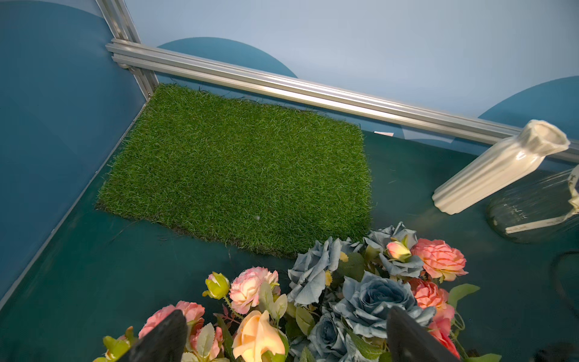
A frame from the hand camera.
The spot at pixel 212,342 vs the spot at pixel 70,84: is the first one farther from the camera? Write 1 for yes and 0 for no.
0
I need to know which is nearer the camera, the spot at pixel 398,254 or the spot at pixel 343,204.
The spot at pixel 398,254.
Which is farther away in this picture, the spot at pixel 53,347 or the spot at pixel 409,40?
The spot at pixel 409,40 lies farther out.
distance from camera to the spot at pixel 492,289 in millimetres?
346mm, roughly.
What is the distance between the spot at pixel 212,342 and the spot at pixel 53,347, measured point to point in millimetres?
It comes to 214mm.
